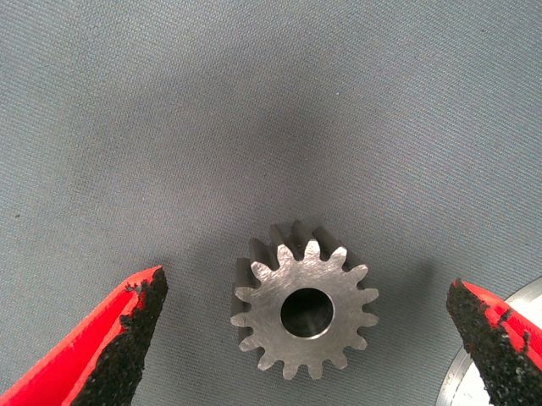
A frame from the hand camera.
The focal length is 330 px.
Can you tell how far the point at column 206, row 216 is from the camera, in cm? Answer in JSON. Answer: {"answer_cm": 10.9}
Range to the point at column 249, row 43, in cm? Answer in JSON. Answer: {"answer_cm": 10.1}
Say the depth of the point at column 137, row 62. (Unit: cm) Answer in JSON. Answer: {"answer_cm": 9.8}
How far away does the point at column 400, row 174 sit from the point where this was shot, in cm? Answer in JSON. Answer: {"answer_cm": 11.4}
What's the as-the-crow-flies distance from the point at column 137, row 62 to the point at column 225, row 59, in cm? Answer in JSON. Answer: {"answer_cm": 2.6}
